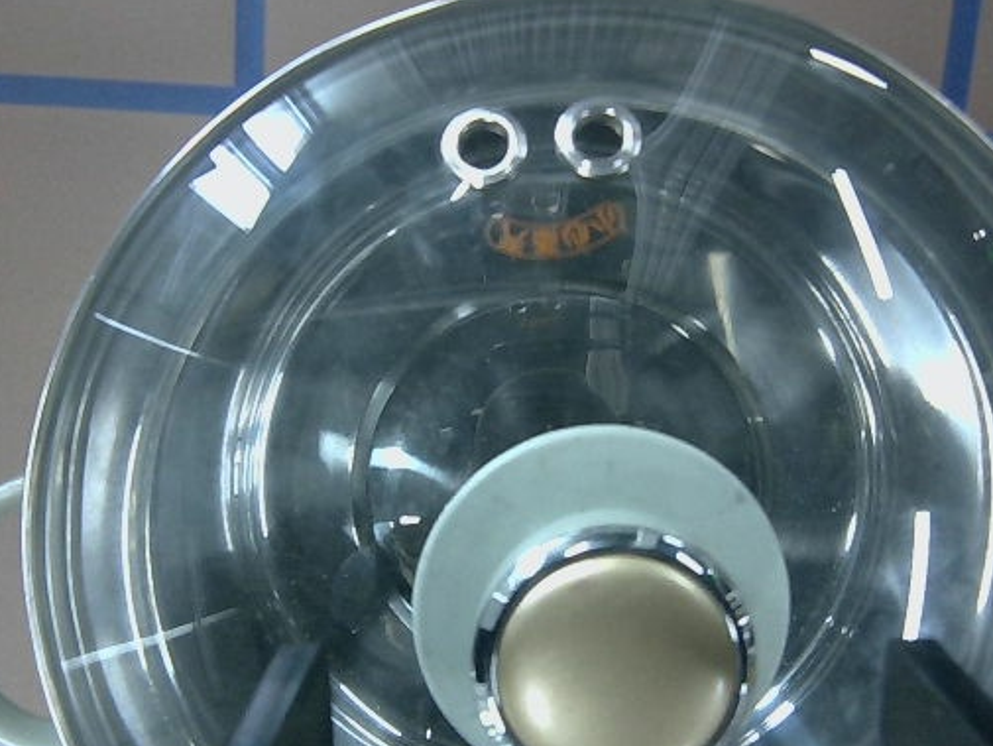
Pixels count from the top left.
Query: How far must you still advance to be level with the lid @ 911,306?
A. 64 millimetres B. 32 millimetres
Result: A.
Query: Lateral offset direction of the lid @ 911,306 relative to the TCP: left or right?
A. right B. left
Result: A.
